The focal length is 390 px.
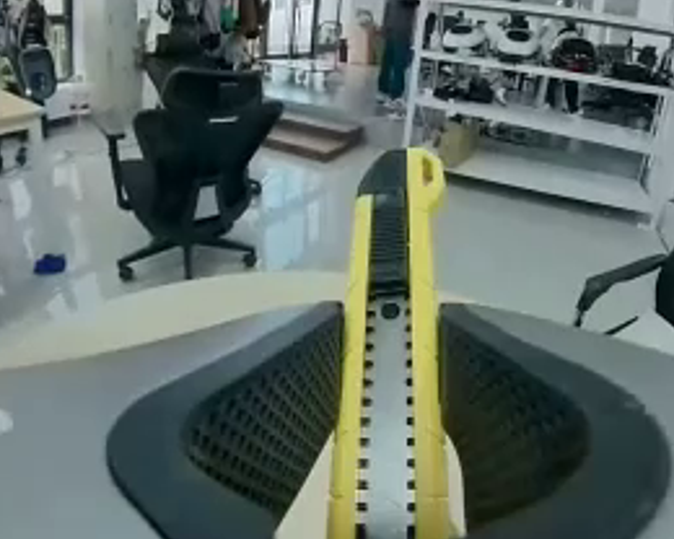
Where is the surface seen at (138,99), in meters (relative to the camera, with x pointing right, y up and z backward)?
(-2.150, 1.616, -3.672)

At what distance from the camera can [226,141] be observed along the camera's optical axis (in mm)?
1298

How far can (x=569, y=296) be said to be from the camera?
1.963 m

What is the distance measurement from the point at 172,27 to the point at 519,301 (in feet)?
10.917

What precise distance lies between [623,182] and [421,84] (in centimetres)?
190.5

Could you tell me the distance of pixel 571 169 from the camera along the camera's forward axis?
9.375ft

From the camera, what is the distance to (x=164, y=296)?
67.9 cm

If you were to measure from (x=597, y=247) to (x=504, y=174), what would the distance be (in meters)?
0.895

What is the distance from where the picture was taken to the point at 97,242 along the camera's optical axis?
83.37 inches

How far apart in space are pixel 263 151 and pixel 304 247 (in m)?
1.463

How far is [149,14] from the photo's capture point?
111.49 inches

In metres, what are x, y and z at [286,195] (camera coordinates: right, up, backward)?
(-0.366, 0.509, -2.780)

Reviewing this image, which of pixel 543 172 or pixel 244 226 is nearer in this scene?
pixel 244 226

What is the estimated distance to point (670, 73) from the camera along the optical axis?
1.811 m

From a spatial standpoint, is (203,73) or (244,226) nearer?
(203,73)

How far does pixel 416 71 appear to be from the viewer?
2532 millimetres
